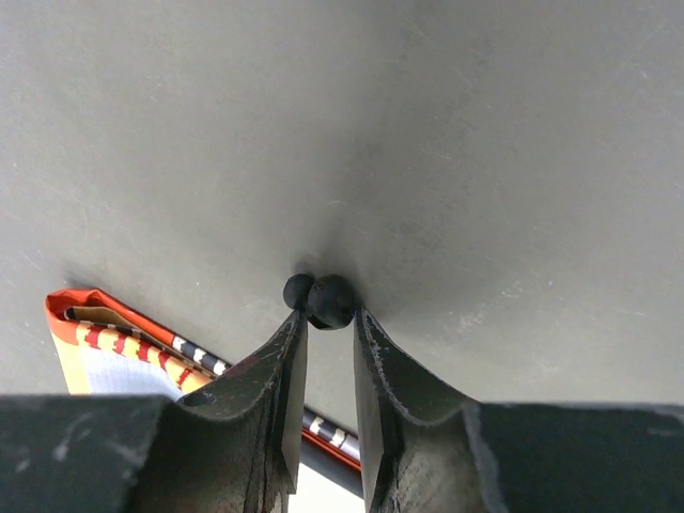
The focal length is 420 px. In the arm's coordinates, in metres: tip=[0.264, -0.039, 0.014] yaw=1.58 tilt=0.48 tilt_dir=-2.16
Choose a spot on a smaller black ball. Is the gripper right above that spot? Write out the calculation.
Smaller black ball: pixel (295, 293)
Where the gripper would land: (331, 316)
Error right in the picture ~ -0.014 m
Error up in the picture ~ 0.006 m
Picture right, in the arm's axes = (cos(yaw), sin(yaw)) = (cos(1.58), sin(1.58)) = (-0.009, 1.000)
Picture up, in the arm's axes = (-sin(yaw), cos(yaw)) = (-1.000, -0.009)
Move = error right * picture right + error up * picture up = -0.014 * (-0.009, 1.000) + 0.006 * (-1.000, -0.009) = (-0.006, -0.014) m
Goal = tip + move = (0.264, -0.039) + (-0.006, -0.014) = (0.258, -0.053) m
Length of the move = sqrt((-0.006)**2 + (-0.014)**2) = 0.015 m
Lined up (within 0.02 m)? 0.015 < 0.02, so yes
